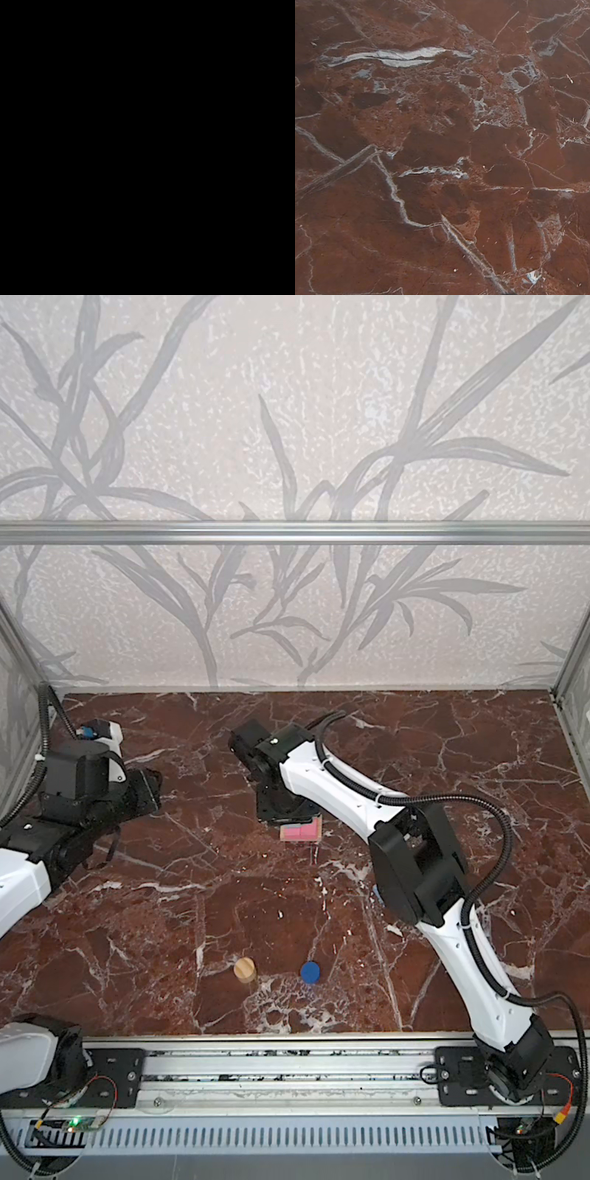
[INFO] the spot at x=514, y=160 camera distance: 30.8 cm.
[INFO] more remote of the spot at x=463, y=257 and the spot at x=562, y=95: The spot at x=562, y=95.
[INFO] the spot at x=431, y=156 depth: 30.8 cm.
[INFO] depth reading for the spot at x=388, y=63: 33.7 cm.
[INFO] the spot at x=465, y=102 depth estimate: 32.7 cm.
[INFO] the spot at x=475, y=85 depth: 33.4 cm.
